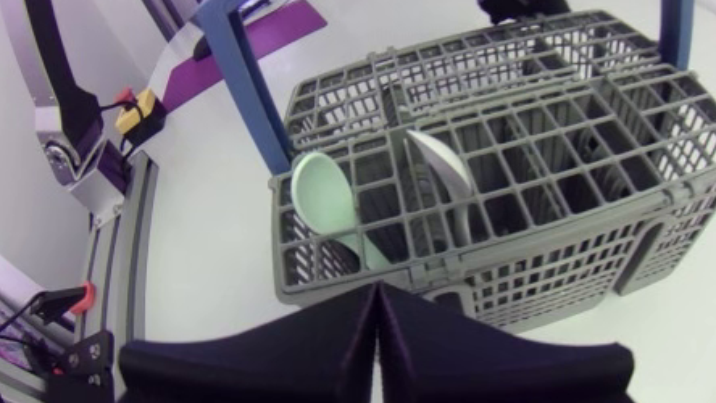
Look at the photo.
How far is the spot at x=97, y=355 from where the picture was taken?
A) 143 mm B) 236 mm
B
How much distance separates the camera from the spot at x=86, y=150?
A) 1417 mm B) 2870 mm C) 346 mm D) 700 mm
C
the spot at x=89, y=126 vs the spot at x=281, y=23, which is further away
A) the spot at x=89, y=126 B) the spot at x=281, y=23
B
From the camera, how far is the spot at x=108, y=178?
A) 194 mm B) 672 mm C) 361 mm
C
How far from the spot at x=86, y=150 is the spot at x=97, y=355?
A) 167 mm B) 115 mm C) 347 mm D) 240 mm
D
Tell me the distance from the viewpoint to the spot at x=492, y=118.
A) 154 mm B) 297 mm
A
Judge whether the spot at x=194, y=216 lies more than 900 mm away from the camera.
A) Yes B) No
B
